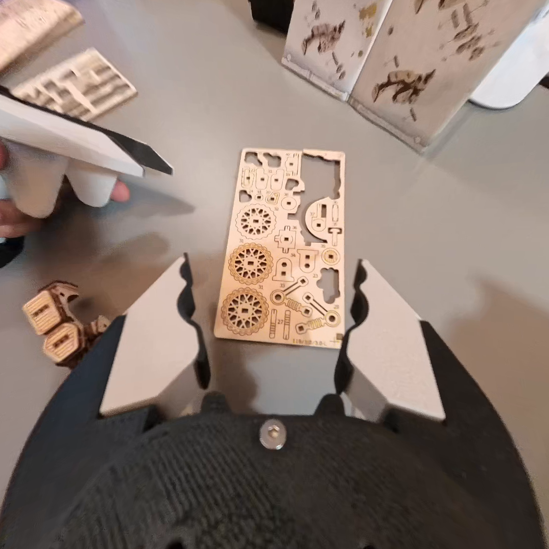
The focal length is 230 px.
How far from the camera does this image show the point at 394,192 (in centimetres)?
19.4

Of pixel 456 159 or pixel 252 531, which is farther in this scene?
pixel 456 159

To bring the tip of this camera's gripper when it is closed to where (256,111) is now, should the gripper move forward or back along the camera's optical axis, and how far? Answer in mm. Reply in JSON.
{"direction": "forward", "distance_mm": 73}

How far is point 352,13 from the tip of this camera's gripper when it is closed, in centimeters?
21.2

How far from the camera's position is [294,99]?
22.9 centimetres

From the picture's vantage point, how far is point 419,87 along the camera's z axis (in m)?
0.179

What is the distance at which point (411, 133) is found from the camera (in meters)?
0.200

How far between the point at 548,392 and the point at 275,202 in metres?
0.225

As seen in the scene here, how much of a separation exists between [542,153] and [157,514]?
33.2 cm

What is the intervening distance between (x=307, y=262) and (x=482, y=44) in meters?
0.178

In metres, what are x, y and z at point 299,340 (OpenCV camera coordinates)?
(0.017, 0.045, 0.159)

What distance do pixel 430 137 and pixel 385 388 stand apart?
0.219 m

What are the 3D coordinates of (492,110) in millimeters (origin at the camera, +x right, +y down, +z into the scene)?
(204, -154, 216)

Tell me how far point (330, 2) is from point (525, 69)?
20.3cm

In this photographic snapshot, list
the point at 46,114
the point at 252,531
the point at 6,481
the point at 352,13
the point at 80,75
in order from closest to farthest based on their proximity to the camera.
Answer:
the point at 252,531 → the point at 46,114 → the point at 6,481 → the point at 352,13 → the point at 80,75

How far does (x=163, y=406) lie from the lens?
0.061 metres

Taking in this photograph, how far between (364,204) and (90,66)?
32.5cm

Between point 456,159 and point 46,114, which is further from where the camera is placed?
point 456,159

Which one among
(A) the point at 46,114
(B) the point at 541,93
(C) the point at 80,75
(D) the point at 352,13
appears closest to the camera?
(A) the point at 46,114

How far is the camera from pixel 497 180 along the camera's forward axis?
193 mm

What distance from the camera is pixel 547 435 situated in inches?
5.48

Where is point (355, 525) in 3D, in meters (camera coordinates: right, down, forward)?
(0.014, 0.042, 0.038)

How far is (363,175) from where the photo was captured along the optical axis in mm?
200

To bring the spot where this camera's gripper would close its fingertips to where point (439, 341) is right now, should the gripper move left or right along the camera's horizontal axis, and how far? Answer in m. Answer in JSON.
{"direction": "right", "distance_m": 0.054}

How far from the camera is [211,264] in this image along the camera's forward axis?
0.589 feet

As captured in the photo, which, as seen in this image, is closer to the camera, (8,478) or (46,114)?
(46,114)

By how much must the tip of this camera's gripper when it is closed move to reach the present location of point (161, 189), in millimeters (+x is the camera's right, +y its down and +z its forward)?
(-99, -60, 49)
